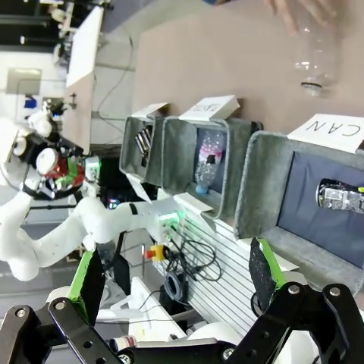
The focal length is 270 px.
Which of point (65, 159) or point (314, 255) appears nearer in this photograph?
point (314, 255)

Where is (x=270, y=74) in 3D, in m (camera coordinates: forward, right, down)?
(0.569, 0.200, -0.241)

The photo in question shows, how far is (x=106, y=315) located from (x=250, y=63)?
102.0cm

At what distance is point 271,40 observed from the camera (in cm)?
55.4

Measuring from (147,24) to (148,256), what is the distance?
2853 millimetres

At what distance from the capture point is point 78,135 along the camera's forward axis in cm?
215.0

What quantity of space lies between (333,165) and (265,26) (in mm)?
363

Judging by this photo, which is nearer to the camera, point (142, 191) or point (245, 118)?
point (245, 118)

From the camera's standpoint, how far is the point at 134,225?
1.09 meters

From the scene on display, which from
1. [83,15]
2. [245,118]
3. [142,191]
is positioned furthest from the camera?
[83,15]

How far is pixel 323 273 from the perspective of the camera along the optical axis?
0.43 metres

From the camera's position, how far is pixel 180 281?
1120 millimetres

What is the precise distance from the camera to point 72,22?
13.130 feet

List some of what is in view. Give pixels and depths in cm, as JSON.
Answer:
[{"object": "black can", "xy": [350, 197], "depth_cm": 38.7}]

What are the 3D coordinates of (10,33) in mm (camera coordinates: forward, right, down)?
(4394, -3498, -3135)

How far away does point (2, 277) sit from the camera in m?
3.48

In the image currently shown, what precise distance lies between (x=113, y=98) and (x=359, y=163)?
2925mm

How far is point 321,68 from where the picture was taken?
461mm
